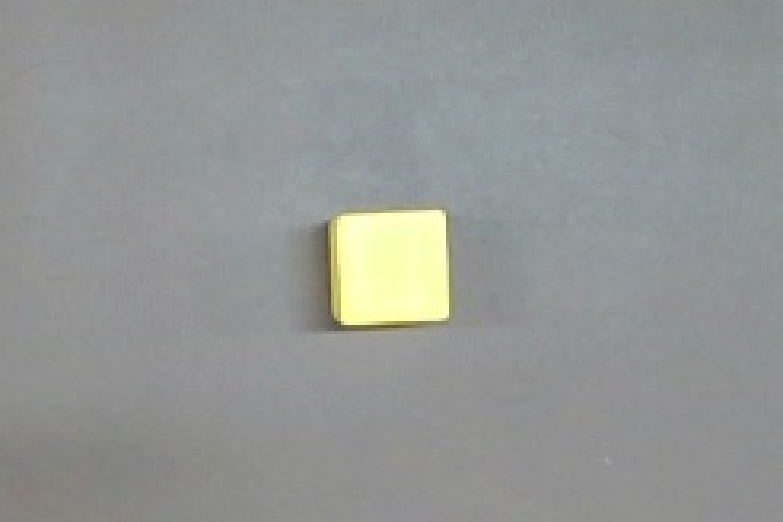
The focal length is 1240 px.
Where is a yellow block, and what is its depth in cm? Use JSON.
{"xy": [393, 262], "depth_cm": 55.5}
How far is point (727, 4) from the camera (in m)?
0.58
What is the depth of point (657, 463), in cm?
60.2
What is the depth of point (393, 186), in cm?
59.0
